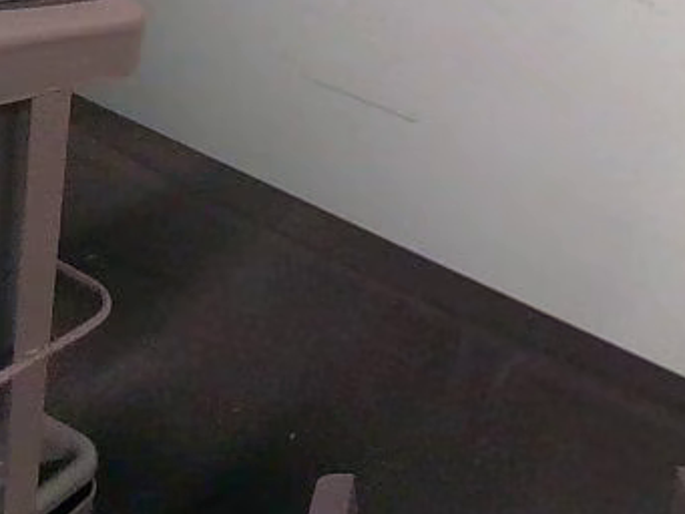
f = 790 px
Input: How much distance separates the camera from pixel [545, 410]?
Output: That's 34.8 cm.
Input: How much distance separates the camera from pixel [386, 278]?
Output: That's 40.8 cm.
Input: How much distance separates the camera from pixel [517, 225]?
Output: That's 71.6 cm.
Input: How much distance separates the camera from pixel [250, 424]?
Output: That's 30.9 cm.
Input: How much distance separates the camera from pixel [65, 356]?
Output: That's 32.3 cm.
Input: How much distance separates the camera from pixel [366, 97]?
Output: That's 72.9 cm.
